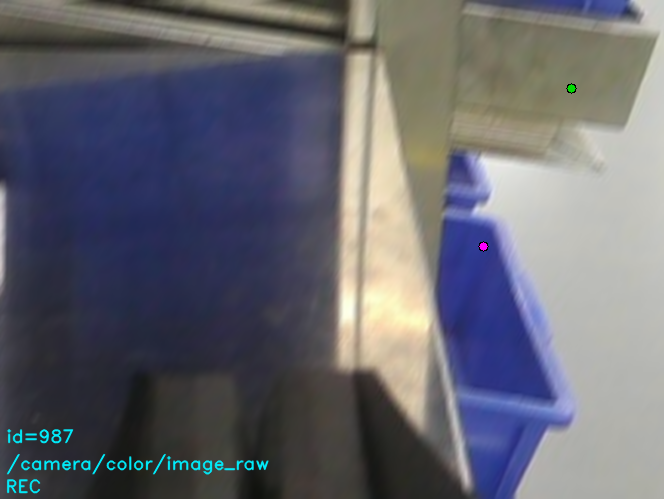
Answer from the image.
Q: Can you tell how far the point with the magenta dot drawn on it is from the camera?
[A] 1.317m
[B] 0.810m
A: A
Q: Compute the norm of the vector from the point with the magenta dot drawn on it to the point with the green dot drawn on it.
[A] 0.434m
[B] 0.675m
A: B
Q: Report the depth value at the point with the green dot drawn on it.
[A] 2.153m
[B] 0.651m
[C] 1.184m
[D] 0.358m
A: B
